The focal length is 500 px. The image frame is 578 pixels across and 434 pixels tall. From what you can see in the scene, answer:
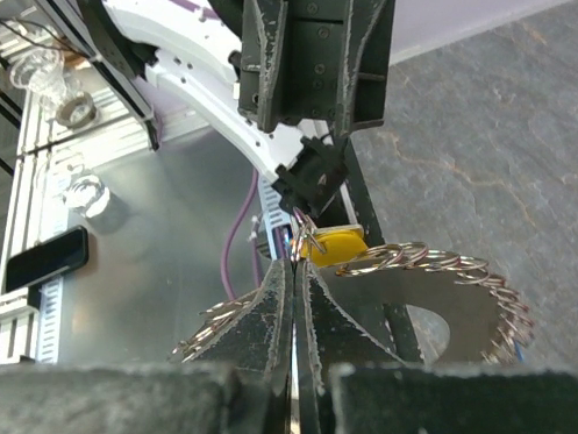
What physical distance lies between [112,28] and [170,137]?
14.81 inches

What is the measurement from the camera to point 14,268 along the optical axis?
2.698ft

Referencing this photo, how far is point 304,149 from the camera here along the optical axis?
582 millimetres

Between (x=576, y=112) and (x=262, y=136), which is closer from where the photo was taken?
(x=262, y=136)

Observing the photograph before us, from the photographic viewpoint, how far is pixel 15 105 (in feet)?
5.079

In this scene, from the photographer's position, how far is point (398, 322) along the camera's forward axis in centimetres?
61.0

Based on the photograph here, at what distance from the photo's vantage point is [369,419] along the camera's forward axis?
32mm

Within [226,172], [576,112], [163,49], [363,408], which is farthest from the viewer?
[226,172]

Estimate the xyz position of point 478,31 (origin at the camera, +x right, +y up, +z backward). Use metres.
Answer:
(0.308, 0.300, -0.800)

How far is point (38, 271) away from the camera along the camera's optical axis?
2.631ft

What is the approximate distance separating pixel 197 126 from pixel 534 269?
0.581m

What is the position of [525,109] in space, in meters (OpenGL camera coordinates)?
(0.336, 0.152, -0.701)

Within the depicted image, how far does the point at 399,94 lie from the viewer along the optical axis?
0.785 m

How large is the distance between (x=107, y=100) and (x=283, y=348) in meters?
0.995

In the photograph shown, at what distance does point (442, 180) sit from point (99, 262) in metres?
0.533

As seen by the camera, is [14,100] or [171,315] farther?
[14,100]

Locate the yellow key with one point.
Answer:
[333, 244]

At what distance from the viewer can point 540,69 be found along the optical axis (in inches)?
28.70
